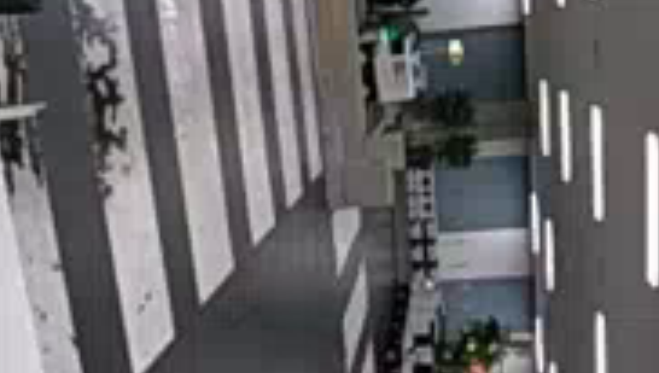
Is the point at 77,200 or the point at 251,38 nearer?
the point at 77,200

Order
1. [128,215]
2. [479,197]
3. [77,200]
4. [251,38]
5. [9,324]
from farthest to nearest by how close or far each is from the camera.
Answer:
[479,197] → [251,38] → [128,215] → [77,200] → [9,324]

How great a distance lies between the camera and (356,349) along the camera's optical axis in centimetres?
776.6

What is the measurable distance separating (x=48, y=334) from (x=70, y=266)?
0.744 ft

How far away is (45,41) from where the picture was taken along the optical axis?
2.199 meters

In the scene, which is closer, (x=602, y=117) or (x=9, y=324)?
(x=9, y=324)

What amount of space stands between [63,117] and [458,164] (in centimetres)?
1014.0

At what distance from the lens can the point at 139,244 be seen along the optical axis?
2705 mm

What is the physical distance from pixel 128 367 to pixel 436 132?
985.4 cm

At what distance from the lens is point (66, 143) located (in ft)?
7.442

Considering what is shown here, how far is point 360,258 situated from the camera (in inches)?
332.25

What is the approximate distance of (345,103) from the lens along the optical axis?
7.064 metres

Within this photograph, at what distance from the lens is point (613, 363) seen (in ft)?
26.028

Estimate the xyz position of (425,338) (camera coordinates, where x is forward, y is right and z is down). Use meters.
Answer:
(10.302, 1.271, 2.025)

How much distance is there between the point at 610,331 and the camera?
800.4cm

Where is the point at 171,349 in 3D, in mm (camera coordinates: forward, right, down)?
(2924, -592, 616)

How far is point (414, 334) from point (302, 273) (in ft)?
17.815

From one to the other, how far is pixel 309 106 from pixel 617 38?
10.060 feet

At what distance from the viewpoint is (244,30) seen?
433.0cm

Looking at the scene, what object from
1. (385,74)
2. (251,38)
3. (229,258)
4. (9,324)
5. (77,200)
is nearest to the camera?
(9,324)

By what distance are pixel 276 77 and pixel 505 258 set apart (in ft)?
25.247

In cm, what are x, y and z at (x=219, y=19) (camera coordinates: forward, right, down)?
(387.8, -53.5, -80.4)

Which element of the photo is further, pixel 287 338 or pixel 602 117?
pixel 602 117
